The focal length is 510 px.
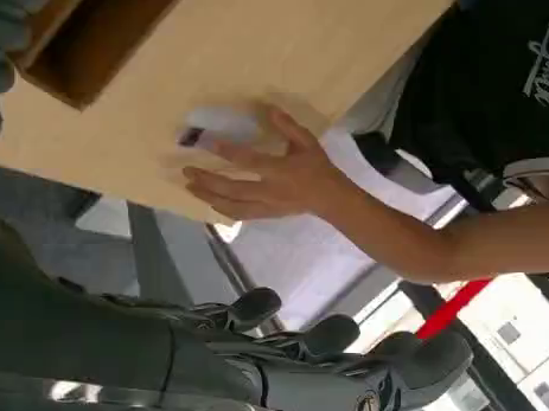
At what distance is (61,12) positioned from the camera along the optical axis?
254mm

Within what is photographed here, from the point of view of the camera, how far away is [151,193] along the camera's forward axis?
578 millimetres

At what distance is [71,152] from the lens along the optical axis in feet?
1.570

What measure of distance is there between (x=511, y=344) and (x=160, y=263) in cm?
269.5

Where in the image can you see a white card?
(215, 129)

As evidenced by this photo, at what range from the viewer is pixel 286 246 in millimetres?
2784

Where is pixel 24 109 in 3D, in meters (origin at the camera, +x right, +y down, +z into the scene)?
(-0.190, -0.074, 0.419)

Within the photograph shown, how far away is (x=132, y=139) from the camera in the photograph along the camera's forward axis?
0.504 metres

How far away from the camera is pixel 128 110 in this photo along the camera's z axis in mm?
475

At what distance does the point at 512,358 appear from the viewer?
321.0cm

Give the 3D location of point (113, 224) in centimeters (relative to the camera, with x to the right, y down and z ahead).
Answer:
(-51.1, 6.2, 172.3)

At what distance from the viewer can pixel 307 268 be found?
10.383 feet

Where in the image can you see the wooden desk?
(308, 18)

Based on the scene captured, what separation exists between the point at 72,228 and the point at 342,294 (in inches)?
99.30
